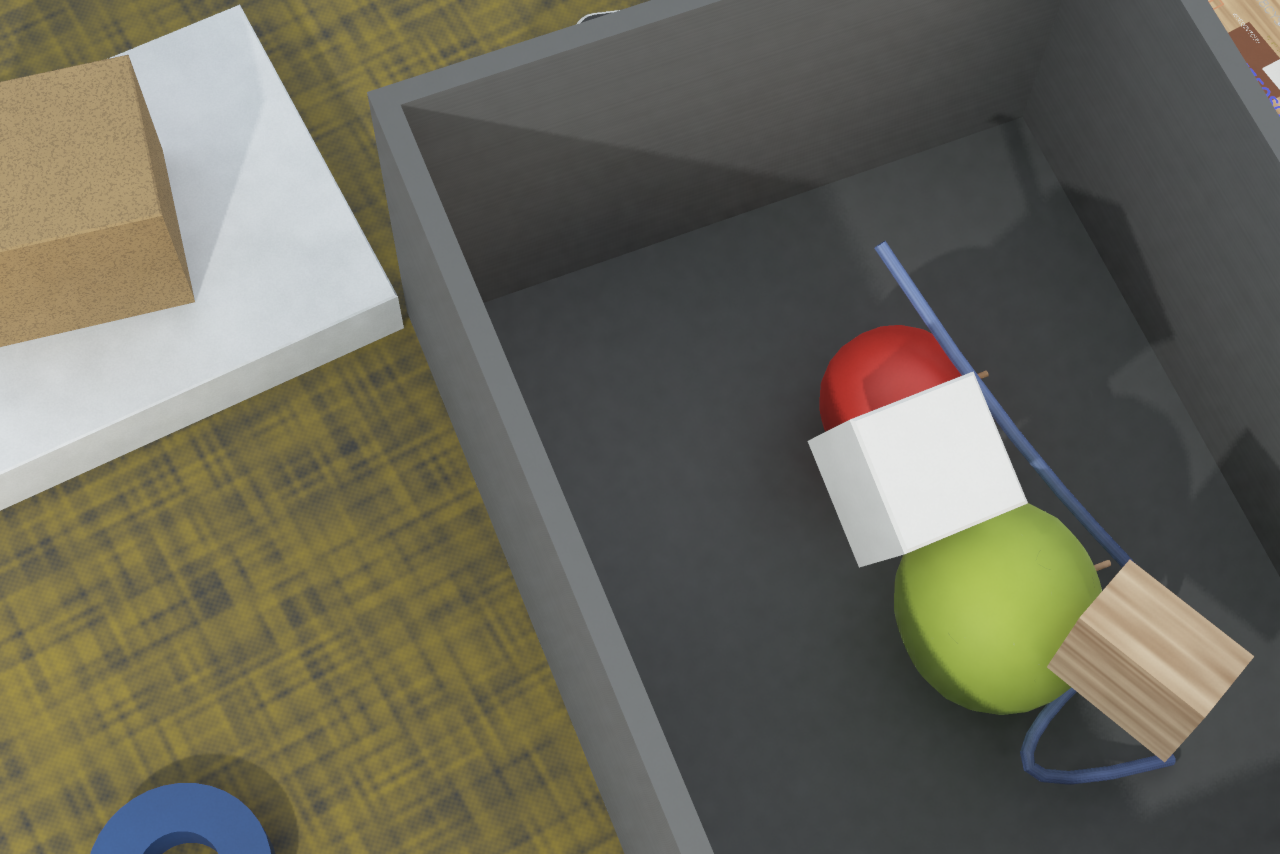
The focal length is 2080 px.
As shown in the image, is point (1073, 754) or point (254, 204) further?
point (254, 204)

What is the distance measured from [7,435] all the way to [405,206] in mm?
207

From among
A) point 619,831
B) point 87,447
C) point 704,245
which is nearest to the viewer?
point 619,831

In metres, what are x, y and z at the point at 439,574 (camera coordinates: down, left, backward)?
(0.060, 0.082, -0.846)

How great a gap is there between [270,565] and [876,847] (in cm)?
26.8

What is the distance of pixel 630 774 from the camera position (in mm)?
687

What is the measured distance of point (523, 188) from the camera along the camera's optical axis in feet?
2.700

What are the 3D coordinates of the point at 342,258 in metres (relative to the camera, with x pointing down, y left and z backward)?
(-0.071, 0.125, -0.871)

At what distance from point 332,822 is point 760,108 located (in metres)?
0.330

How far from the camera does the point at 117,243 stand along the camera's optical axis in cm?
80.4

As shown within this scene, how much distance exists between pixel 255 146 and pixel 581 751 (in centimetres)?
29.6

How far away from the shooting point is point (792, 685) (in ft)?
2.712

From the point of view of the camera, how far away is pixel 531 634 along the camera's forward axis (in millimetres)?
837

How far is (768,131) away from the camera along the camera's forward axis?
2.819 feet

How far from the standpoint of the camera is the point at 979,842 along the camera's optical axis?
802 millimetres

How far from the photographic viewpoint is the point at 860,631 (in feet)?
2.744

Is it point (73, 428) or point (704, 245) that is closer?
point (73, 428)
